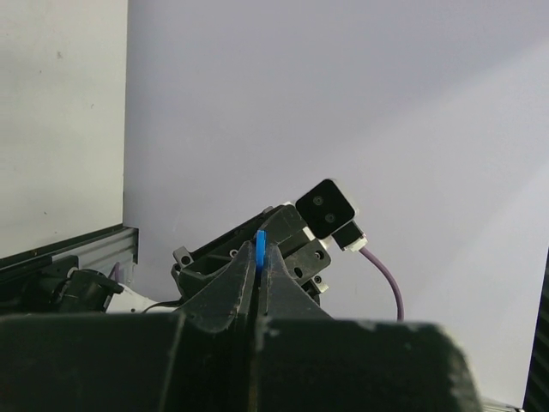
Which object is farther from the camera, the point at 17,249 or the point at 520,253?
the point at 520,253

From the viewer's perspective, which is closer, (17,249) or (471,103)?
(17,249)

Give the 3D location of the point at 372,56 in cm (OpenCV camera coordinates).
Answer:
(20.2, -31.0, 67.7)

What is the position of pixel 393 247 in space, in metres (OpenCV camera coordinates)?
(0.258, 0.081, 0.720)

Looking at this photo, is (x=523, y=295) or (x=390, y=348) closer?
(x=390, y=348)

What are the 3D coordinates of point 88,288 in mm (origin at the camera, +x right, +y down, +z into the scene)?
(-274, 117, 498)

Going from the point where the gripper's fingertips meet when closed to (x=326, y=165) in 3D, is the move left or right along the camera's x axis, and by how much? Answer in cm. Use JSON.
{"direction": "right", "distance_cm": 12.0}

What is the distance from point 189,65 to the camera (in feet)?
2.459

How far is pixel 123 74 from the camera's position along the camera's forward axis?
0.725 meters

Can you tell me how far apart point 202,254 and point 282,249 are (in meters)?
0.060

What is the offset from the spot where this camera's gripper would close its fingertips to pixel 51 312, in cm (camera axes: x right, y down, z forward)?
(-33.7, 14.1, 36.6)

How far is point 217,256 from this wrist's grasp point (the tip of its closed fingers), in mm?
89

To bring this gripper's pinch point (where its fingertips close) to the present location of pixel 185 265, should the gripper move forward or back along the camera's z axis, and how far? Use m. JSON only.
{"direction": "forward", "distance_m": 0.089}

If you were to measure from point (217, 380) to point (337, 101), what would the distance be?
70.9 centimetres

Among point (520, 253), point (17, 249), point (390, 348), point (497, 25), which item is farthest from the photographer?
point (520, 253)

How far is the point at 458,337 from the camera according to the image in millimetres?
722

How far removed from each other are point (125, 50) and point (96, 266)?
466 mm

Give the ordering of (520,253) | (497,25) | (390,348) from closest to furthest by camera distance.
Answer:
(390,348)
(497,25)
(520,253)

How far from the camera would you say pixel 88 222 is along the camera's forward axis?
67.3cm

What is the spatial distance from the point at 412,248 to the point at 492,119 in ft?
0.973

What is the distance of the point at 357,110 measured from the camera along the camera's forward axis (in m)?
0.697

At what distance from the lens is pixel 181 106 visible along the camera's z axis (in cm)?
76.5

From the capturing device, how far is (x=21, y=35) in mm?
485

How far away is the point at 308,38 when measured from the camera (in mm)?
697

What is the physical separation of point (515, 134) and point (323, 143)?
0.369m

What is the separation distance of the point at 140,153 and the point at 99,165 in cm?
13.0

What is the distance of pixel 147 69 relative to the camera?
0.765m
